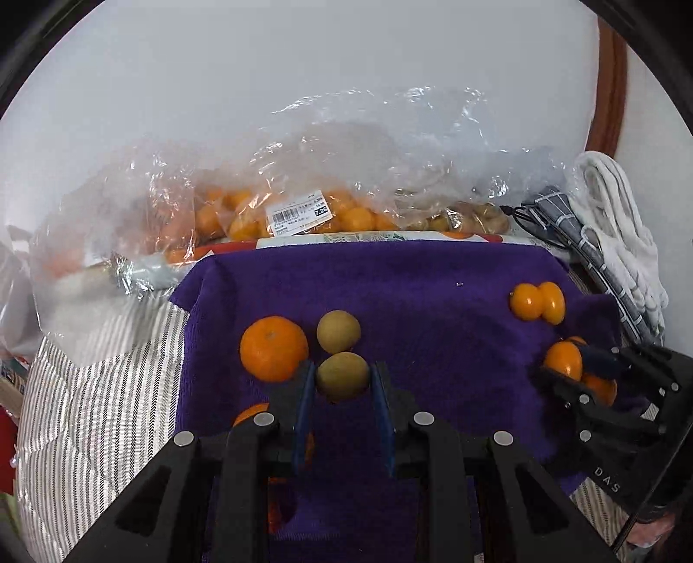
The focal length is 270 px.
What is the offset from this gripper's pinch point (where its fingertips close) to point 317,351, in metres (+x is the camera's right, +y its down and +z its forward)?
(-0.016, -0.002, 0.038)

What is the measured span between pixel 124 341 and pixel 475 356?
275mm

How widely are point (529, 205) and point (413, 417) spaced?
363 mm

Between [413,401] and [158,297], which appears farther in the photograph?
[158,297]

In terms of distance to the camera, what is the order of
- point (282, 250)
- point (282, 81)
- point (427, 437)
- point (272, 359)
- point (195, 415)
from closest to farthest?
1. point (427, 437)
2. point (195, 415)
3. point (272, 359)
4. point (282, 250)
5. point (282, 81)

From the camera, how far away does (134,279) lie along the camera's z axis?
0.573ft

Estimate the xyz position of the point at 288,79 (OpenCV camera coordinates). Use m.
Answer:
(-0.059, -0.240, 0.212)

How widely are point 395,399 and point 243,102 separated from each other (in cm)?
31.3

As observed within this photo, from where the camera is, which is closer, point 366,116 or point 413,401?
point 413,401

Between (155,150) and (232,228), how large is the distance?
0.135m

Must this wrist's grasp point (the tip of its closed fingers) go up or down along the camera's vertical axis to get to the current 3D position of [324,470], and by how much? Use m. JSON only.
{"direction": "down", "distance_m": 0.054}

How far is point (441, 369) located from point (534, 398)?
79mm

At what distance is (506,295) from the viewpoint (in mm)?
212

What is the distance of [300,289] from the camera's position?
19.1 cm

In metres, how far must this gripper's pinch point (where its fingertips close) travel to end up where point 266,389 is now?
0.051

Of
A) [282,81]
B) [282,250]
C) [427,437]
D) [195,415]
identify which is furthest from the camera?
[282,81]

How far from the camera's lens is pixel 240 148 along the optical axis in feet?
0.799

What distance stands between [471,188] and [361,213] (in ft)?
0.420

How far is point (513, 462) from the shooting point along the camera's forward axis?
2.05 inches

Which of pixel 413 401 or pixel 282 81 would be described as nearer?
pixel 413 401

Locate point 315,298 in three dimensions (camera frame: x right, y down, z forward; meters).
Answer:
(-0.020, -0.002, 0.193)

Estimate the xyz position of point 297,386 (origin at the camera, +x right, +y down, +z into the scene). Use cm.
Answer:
(-1.7, 3.2, 9.6)

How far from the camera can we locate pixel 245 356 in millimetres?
139

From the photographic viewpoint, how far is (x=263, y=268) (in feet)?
0.601

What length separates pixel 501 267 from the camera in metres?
0.221

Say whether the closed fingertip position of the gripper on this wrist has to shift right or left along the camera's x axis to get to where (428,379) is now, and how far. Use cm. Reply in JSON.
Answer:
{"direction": "right", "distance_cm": 5.5}

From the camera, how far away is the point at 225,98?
0.209 m
